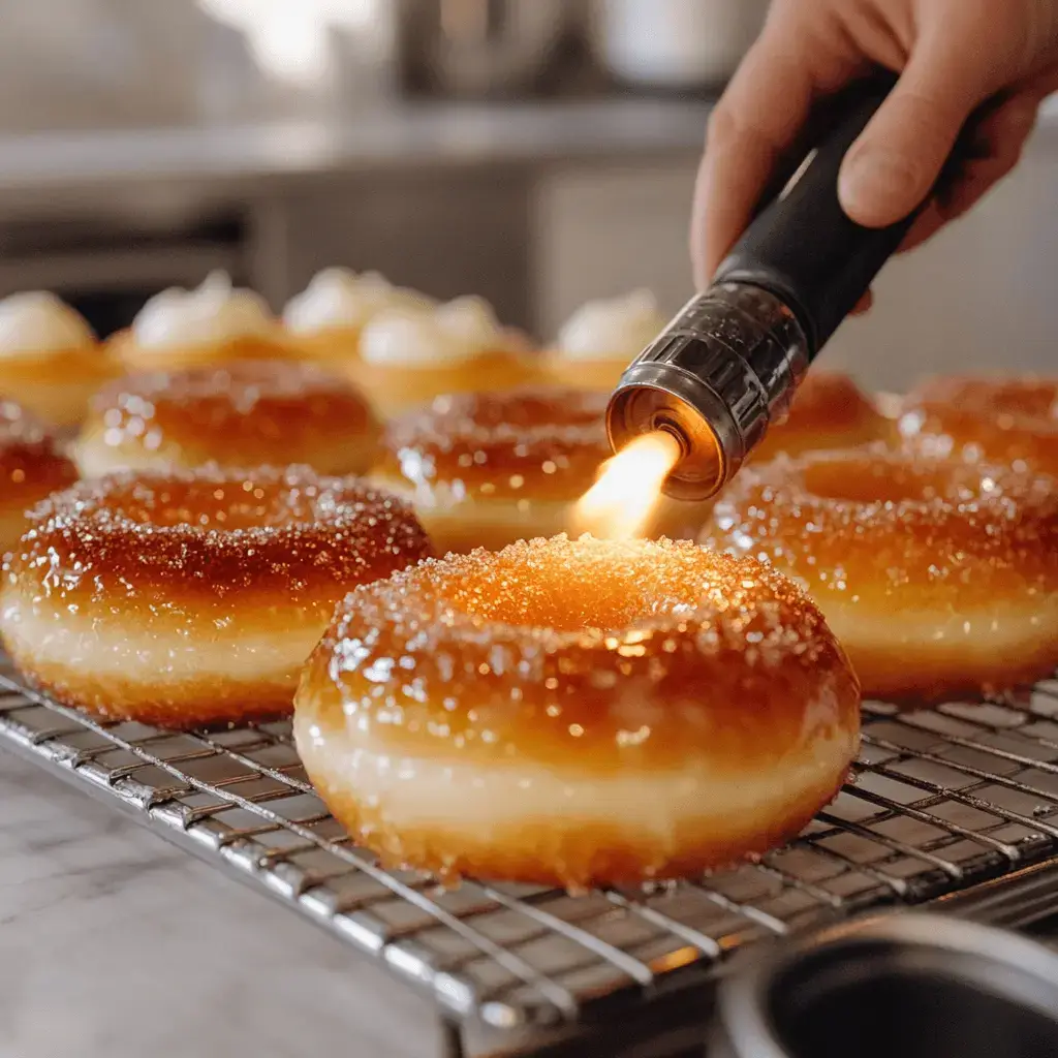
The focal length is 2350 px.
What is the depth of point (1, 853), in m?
0.414
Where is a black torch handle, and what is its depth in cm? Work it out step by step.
Location: (819, 231)
Edges: (808, 352), (870, 80)
Span in pixels = sqrt((870 - 808)**2 + (352 - 80)**2) = 279 px
Real span ~ 5.5 cm
Distance from the camera = focal length * real span / span in pixels = 2350 * 5.5 / 279 = 46.3 cm
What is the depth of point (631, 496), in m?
0.443
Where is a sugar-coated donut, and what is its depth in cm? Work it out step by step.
Location: (578, 714)
Edges: (294, 722), (857, 706)
Span in pixels = sqrt((857 - 294)**2 + (722 - 706)**2) = 563 px
Real span ~ 9.5 cm
Distance from the camera = focal length * real span / span in pixels = 2350 * 9.5 / 563 = 39.7 cm
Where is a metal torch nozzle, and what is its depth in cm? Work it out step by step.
Location: (712, 384)
Edges: (665, 492), (778, 298)
Span in pixels = sqrt((778 - 665)**2 + (492 - 298)**2) = 225 px
Real span ~ 4.2 cm
Distance from the camera = focal length * real span / span in pixels = 2350 * 4.2 / 225 = 43.9 cm
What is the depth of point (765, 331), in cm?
43.9
